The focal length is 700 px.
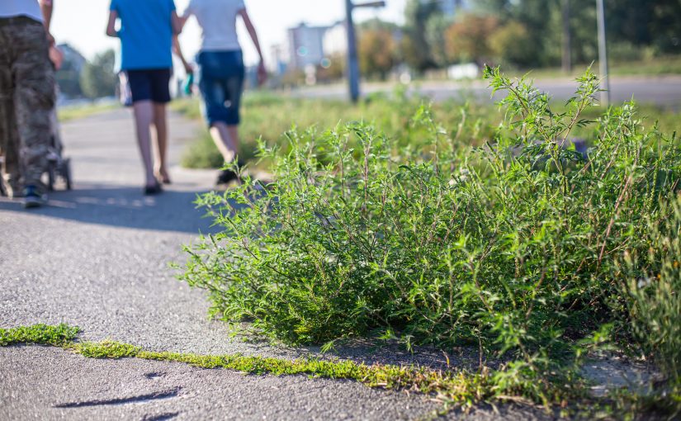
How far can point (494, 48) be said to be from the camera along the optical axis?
5850cm

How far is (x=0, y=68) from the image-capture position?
18.4 ft

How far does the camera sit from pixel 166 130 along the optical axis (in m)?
6.86

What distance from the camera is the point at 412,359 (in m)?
2.62

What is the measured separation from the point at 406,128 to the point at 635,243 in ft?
8.81

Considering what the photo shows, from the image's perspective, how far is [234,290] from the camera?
2904 millimetres

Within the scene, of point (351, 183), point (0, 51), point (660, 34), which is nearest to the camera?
point (351, 183)

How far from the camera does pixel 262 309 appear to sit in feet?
9.14

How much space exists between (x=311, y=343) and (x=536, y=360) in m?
0.99

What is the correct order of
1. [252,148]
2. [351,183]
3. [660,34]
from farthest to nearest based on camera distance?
1. [660,34]
2. [252,148]
3. [351,183]

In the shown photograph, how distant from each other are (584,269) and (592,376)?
1.67ft

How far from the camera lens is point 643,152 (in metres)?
2.73

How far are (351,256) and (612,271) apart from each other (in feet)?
3.15

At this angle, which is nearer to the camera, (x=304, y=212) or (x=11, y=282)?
(x=304, y=212)

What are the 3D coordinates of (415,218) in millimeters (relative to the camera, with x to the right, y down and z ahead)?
(291, 30, 2713)

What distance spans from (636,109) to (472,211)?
777 mm

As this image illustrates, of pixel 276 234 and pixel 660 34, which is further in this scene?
pixel 660 34

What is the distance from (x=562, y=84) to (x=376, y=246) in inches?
1185

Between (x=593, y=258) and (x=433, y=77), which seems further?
(x=433, y=77)

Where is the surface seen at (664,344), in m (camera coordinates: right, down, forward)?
(1.02, 0.42, 2.22)

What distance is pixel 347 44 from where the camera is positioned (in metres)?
15.5

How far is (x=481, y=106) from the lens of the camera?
836 cm

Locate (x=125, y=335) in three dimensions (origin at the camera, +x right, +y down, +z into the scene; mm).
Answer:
(-944, 548, 3074)
